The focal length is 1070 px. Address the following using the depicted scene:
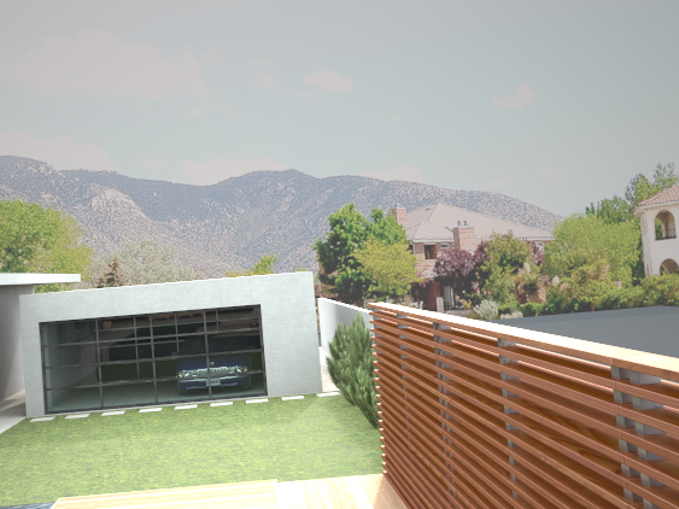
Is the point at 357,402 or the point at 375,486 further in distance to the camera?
the point at 357,402

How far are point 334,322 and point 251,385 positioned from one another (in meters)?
7.72

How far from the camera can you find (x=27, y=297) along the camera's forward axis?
2425cm

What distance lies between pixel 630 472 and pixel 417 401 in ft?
14.9

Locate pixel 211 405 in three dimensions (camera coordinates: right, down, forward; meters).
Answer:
(-2.85, 3.35, 23.75)

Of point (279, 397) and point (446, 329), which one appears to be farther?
point (279, 397)

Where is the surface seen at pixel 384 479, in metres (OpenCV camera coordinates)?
(0.43, 2.24, 10.84)

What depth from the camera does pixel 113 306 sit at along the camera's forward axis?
80.1 feet

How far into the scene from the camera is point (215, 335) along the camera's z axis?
24.8 m

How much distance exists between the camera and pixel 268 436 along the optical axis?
18.6 meters

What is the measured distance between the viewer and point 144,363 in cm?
2462

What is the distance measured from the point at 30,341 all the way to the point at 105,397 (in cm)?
214

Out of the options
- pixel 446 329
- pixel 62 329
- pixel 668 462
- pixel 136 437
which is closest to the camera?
pixel 668 462

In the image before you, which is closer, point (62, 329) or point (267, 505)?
point (267, 505)

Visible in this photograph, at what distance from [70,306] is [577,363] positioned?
21.0 m

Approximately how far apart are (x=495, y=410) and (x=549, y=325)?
43762mm

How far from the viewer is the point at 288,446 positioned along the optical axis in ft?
56.4

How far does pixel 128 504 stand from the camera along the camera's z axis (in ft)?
30.4

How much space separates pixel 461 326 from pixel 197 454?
1139cm

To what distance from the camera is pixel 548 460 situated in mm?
4855

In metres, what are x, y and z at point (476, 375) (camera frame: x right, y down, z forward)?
(0.77, 0.68, 6.17)

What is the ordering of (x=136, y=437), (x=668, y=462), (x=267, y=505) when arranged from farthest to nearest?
(x=136, y=437)
(x=267, y=505)
(x=668, y=462)

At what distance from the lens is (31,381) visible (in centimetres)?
2422
